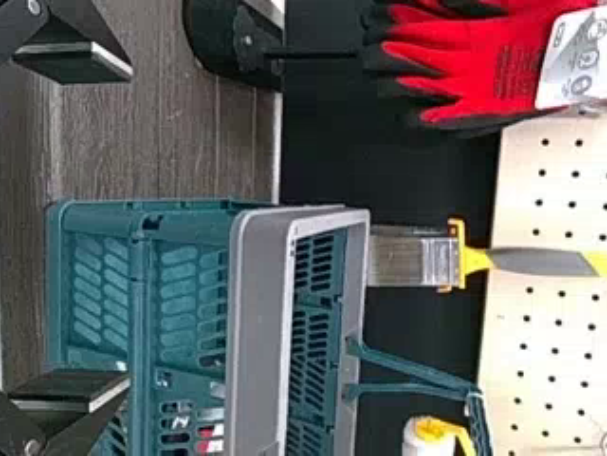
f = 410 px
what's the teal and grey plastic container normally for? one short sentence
It's normally used for carrying shopping or other small items.
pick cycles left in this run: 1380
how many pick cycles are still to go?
1380 pick cycles
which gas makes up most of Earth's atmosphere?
nitrogen
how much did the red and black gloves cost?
can't tell from the photo
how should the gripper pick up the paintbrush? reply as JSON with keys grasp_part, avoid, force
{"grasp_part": "handle", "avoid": "bristles", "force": "moderate"}
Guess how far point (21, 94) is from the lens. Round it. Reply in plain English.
The picture puts point (21, 94) at a depth of 24 centimetres.
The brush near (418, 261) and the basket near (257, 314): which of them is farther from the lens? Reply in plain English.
In this photo, of the brush near (418, 261) and the basket near (257, 314), the more distant one is the brush.
